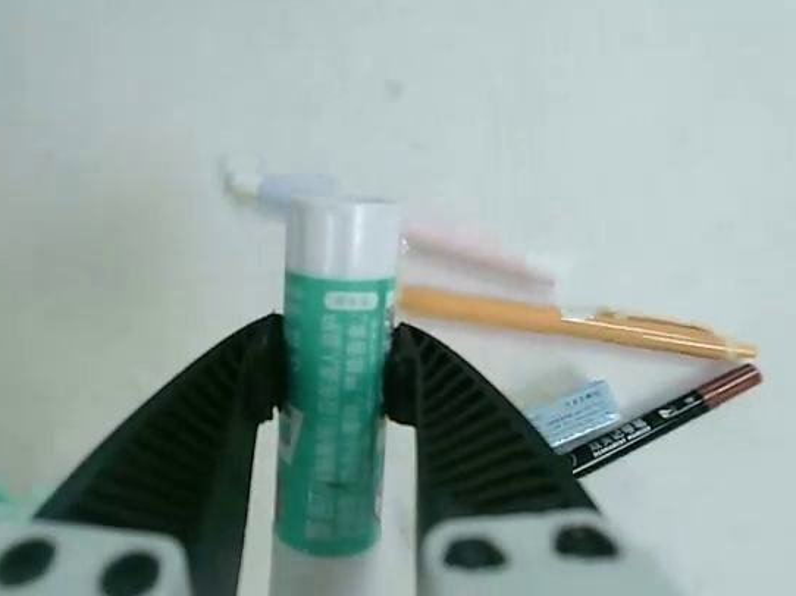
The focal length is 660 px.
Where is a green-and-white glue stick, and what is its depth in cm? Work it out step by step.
Position in the image: (338, 378)
Edges: (332, 557), (343, 201)
Span in pixels = √((343 - 332)² + (557 - 201)²) = 356 px
Actual span ≈ 7.1 cm
Distance from the camera = focal length · actual span / span in pixels = 660 · 7.1 / 356 = 13.2 cm
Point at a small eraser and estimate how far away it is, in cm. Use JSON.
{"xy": [573, 411], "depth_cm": 26.1}
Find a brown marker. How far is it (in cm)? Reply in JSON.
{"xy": [661, 417], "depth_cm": 25.9}
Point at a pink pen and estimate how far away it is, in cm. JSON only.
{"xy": [478, 251], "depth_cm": 28.0}
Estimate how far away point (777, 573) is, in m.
0.255
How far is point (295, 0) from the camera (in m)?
0.307
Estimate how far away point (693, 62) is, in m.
0.302
